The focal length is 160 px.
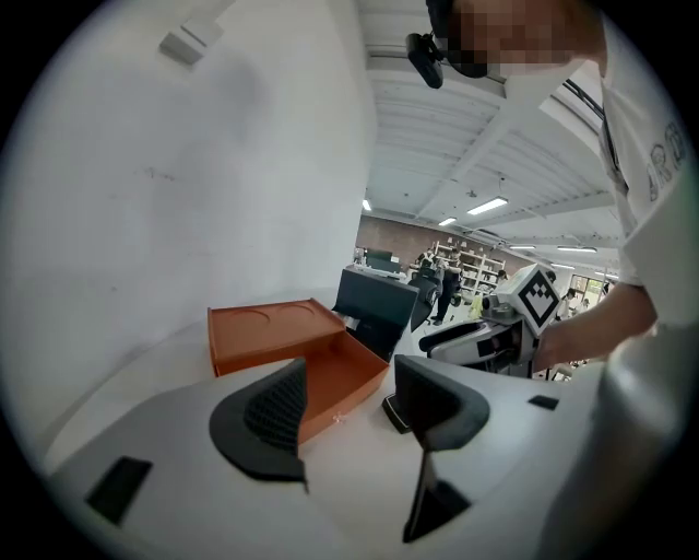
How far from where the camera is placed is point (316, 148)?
23.85 inches

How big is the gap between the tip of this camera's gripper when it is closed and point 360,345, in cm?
20.6

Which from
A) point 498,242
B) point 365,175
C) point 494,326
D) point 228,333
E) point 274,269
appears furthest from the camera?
point 498,242

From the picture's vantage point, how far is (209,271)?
0.32 metres

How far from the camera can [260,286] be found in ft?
1.71

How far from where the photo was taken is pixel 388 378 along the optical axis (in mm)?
298

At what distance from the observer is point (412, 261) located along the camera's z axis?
3.97 m

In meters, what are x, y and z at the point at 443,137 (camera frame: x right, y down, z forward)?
(1.151, -1.743, 1.491)

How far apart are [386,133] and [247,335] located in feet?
8.49

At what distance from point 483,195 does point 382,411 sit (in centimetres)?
374.7

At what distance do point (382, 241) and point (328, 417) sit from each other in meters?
4.17

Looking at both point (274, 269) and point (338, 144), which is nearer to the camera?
point (274, 269)

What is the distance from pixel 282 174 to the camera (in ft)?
1.55

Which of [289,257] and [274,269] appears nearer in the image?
[274,269]

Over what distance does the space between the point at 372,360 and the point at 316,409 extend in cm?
12.9

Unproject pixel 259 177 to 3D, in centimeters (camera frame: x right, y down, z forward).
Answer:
(-25.4, -28.5, 38.7)

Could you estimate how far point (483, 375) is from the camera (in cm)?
4.8

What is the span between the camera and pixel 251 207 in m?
0.40

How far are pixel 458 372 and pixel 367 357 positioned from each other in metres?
0.26

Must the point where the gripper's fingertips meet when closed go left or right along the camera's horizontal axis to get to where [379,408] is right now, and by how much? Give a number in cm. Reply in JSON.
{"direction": "right", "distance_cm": 4.0}

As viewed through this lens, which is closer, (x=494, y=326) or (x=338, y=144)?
(x=494, y=326)

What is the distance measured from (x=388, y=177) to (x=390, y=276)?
205.0cm

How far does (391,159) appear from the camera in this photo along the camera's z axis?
2.29 m

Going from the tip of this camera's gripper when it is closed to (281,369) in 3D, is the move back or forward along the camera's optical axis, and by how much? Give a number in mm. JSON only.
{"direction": "back", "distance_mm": 32}

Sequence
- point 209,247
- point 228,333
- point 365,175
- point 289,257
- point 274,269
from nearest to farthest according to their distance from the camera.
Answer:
point 228,333 < point 209,247 < point 274,269 < point 289,257 < point 365,175

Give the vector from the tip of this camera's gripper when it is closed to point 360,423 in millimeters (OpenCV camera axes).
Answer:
(8, 158, 86)

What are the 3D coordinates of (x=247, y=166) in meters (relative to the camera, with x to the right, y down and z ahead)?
(-0.263, -0.288, 0.335)
